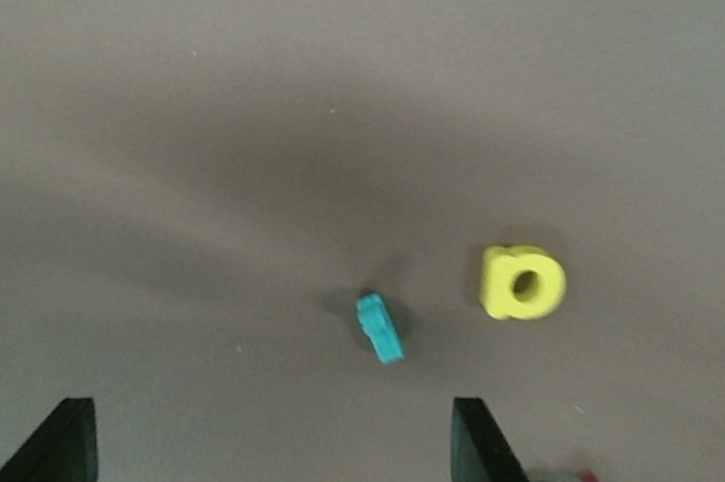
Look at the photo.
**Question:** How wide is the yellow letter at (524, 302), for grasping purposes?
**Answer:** The real width of the yellow letter at (524, 302) is roughly 2.7 cm.

